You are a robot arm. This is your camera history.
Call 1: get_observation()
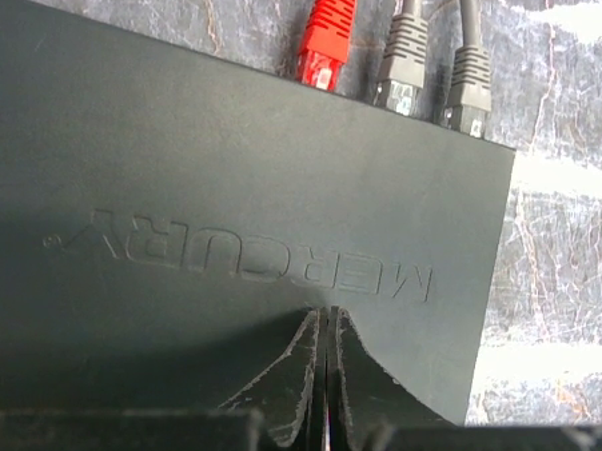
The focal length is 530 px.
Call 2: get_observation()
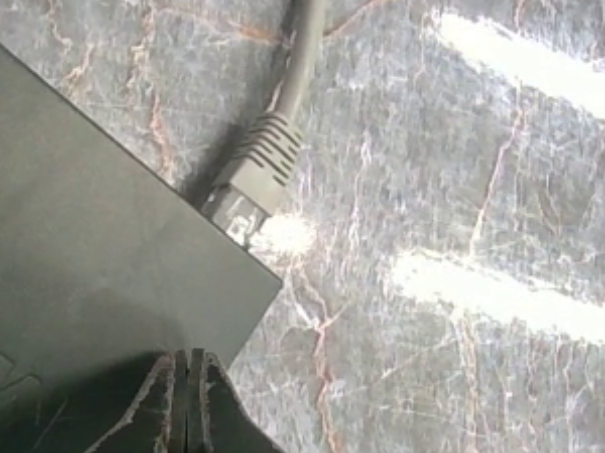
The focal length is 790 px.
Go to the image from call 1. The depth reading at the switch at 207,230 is 14.0 centimeters.
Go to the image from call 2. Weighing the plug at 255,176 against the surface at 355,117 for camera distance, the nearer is the plug at 255,176.
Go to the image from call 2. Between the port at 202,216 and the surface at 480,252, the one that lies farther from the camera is the surface at 480,252.
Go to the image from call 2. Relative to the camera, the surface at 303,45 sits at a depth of 19.3 centimeters.
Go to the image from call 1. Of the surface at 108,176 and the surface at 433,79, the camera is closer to the surface at 108,176.
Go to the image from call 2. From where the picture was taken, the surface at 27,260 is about 13.7 centimeters away.
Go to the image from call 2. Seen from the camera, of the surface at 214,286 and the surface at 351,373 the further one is the surface at 351,373.
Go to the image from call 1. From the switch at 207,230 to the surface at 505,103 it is 13.1 centimeters.
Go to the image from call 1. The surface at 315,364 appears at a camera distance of 10.3 centimeters.
